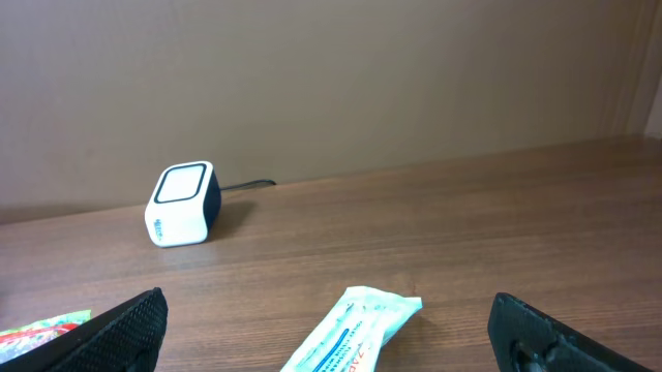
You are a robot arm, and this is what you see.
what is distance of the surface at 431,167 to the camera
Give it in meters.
0.599 m
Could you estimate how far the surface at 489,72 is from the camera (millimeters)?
549 mm
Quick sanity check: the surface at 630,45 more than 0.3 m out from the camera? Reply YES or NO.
YES
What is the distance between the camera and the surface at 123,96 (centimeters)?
57.2 cm
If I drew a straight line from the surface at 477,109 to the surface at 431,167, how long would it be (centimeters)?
12.6 cm
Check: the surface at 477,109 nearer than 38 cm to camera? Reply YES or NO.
NO
